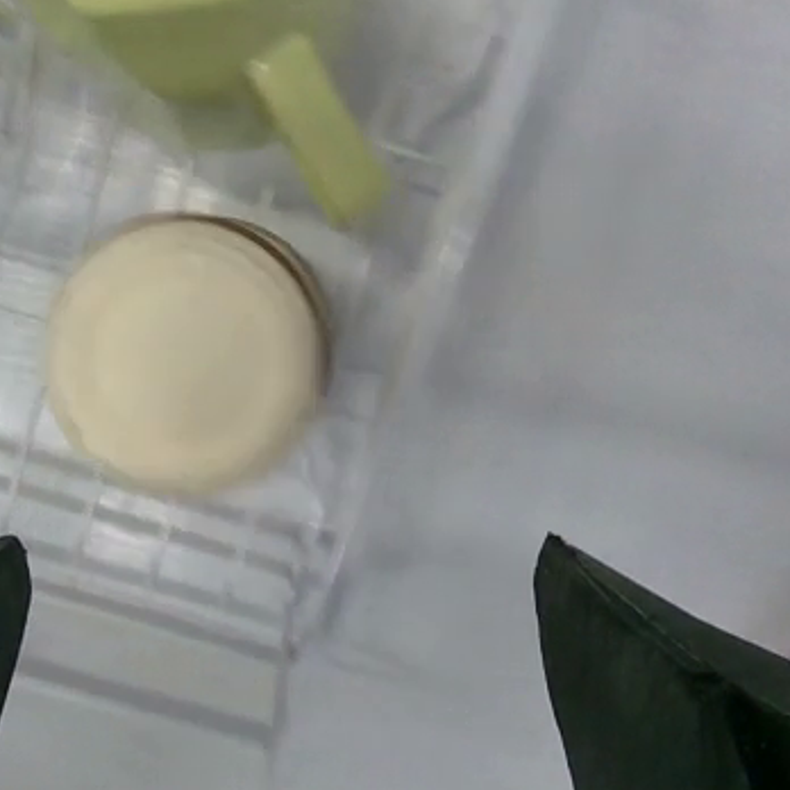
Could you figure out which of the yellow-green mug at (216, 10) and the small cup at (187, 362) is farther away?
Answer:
the small cup
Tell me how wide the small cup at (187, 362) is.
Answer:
6.4 centimeters
